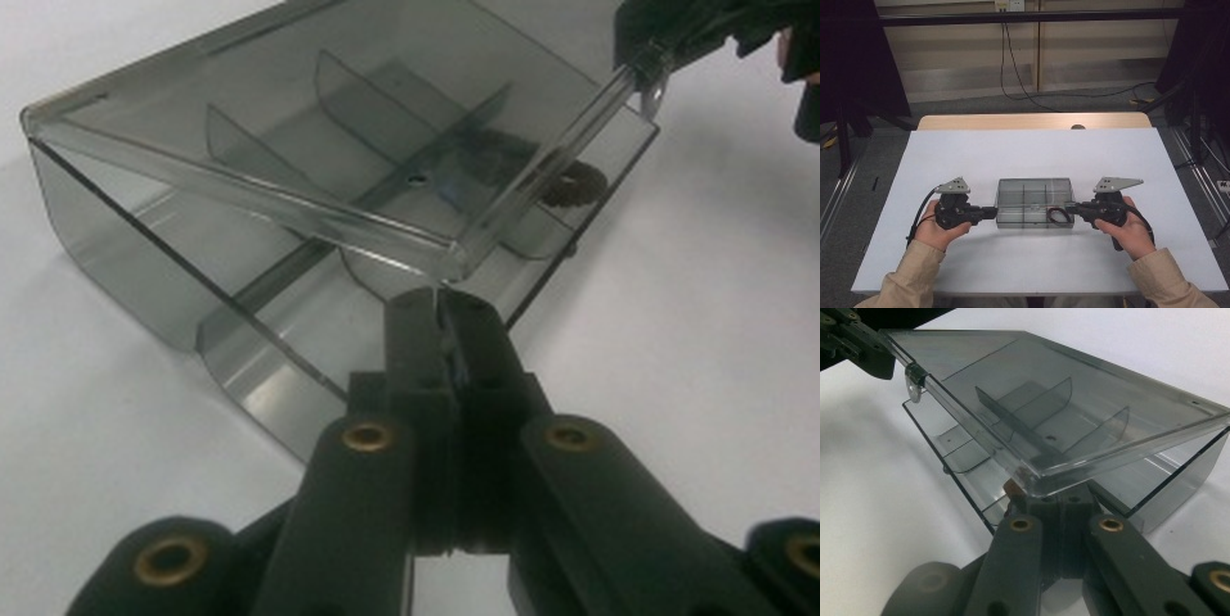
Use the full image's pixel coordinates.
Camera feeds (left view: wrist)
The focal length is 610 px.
Give me the range from the camera to pixel x=334, y=52. A rough figure will do.
Pixel x=334, y=52 is at a depth of 230 mm.
What's the spatial distance between pixel x=350, y=35 and pixel x=206, y=480? A rough figure will do.
The estimated distance from pixel x=206, y=480 to pixel x=350, y=35 is 173 mm.
As seen in the photo, which lies farther from the camera: pixel x=206, y=480 or pixel x=350, y=35?
Measured from the camera, the farther of pixel x=206, y=480 and pixel x=350, y=35 is pixel x=350, y=35.
From pixel x=298, y=370, how far is pixel x=334, y=52? A rough figure will do.
The straight-line distance between pixel x=298, y=370 and pixel x=334, y=52 is 149 mm.
How far is pixel x=182, y=71 beyond pixel x=209, y=502 as seen from the camera? A rough figure will do.
The difference in camera distance, pixel x=182, y=71 minus pixel x=209, y=502, is 25 mm.
